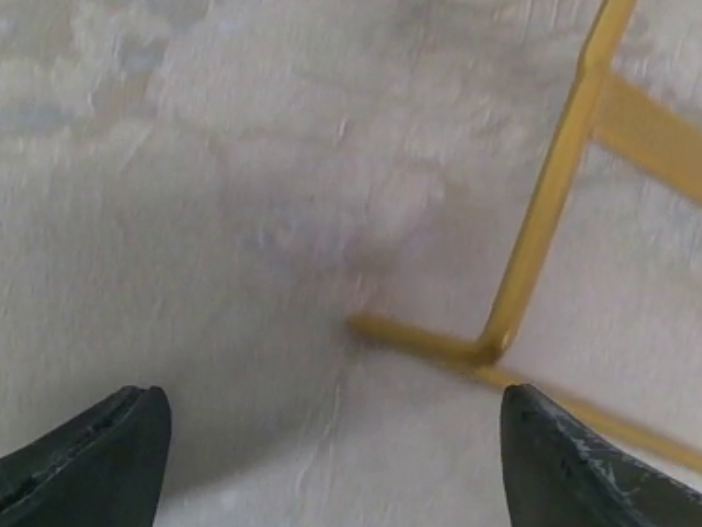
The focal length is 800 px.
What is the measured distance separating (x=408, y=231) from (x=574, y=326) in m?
0.053

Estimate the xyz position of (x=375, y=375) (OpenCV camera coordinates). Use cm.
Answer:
(0.5, 2.4, 17.4)

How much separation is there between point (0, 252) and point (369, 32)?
3.26 inches

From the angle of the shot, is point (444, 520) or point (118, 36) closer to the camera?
point (118, 36)

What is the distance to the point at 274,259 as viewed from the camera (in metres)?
0.162

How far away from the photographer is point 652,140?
0.136 metres

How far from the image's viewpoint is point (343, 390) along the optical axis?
0.562 feet

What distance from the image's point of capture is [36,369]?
14.5 cm

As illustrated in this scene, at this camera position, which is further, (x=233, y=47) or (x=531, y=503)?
(x=233, y=47)

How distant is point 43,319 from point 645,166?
10.9 centimetres

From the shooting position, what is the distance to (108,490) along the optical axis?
0.115 metres

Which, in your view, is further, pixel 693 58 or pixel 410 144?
pixel 693 58

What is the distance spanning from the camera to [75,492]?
0.101 meters

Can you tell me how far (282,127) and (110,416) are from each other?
0.217 ft

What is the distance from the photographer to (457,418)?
184mm

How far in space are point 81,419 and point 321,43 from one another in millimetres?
85

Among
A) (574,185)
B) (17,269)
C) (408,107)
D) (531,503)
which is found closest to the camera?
(531,503)

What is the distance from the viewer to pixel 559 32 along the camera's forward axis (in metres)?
0.184

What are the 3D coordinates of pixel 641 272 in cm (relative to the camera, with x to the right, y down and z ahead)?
(7.4, 0.2, 20.3)

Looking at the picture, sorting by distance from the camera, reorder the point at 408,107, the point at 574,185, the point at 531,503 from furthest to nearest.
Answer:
the point at 574,185
the point at 408,107
the point at 531,503

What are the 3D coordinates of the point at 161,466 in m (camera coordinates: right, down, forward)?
(-0.034, 0.036, 0.144)

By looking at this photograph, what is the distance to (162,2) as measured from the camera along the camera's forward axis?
0.483ft

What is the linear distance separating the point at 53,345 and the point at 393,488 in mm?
80
